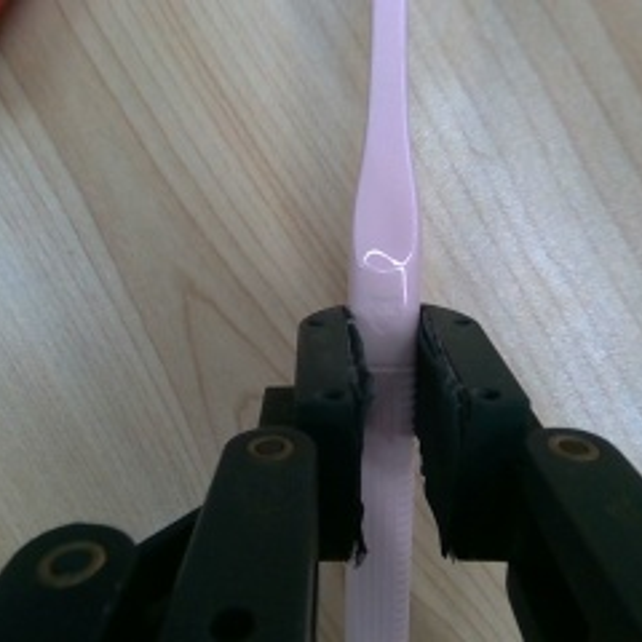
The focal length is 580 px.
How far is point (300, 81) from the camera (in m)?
0.131
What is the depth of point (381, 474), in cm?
10.3
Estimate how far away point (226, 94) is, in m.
0.132
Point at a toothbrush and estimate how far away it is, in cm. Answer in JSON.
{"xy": [383, 212], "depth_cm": 9.8}
